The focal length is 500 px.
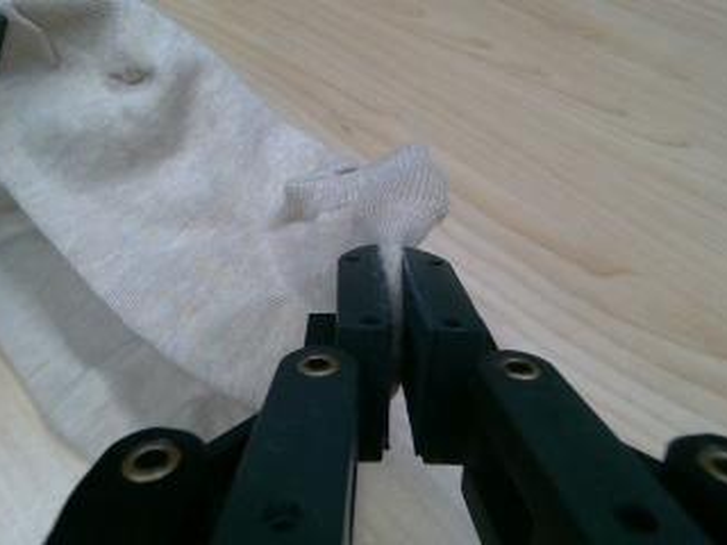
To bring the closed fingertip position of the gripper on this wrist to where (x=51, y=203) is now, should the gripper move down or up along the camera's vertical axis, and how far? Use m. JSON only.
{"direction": "up", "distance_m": 0.025}

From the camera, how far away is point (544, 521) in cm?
5.1

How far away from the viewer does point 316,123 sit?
0.771ft

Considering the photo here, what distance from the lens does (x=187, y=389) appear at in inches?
5.79

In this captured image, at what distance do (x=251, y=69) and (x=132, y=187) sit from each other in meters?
0.15

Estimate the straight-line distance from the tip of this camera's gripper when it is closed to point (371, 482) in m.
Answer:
0.06

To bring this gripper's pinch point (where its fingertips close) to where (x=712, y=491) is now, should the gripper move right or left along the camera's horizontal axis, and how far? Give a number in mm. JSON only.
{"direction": "right", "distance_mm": 31}

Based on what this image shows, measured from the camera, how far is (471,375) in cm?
7.3

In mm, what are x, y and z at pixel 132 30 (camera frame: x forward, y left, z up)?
(145, 69, 72)

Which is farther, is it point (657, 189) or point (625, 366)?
point (657, 189)

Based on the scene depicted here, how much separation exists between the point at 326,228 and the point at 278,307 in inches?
0.80

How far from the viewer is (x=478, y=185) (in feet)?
0.71

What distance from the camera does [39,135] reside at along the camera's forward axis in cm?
13.4

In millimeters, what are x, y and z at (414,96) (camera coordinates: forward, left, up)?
(253, -26, 90)

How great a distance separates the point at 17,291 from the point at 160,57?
9.9 cm

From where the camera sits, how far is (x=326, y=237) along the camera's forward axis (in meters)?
0.11

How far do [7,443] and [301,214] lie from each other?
11.4cm

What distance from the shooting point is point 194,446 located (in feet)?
0.20

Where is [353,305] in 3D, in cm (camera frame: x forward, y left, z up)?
(8.0, 0.2, -0.5)

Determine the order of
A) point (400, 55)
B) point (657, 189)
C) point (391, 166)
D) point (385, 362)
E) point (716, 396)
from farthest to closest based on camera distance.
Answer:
point (400, 55), point (657, 189), point (716, 396), point (391, 166), point (385, 362)

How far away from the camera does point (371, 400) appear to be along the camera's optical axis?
78 mm

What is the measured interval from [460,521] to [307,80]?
0.702 ft

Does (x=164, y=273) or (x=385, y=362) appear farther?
(x=164, y=273)

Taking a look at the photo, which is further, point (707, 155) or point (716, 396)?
point (707, 155)

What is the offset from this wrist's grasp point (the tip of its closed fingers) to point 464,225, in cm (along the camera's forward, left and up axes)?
(9.0, -3.6, 2.5)

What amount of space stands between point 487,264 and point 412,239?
0.10 meters

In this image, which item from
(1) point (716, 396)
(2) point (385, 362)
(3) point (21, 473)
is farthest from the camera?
(1) point (716, 396)
